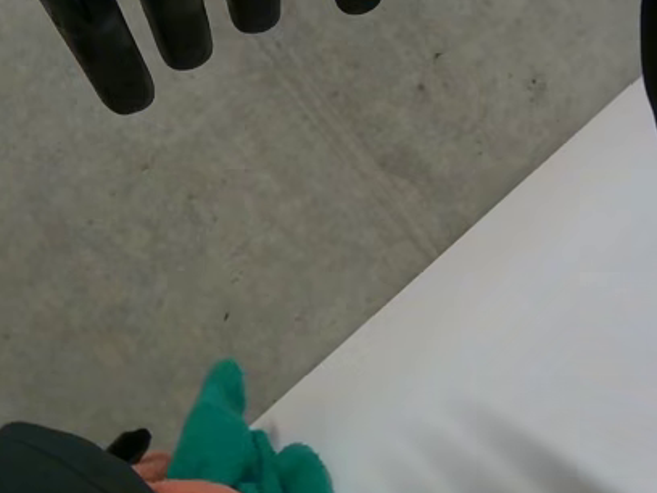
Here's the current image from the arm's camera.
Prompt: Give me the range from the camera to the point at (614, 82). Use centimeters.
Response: 71.6 centimeters.

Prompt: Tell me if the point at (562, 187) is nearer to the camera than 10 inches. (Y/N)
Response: N.

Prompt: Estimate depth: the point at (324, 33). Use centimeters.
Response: 64.6 centimeters.

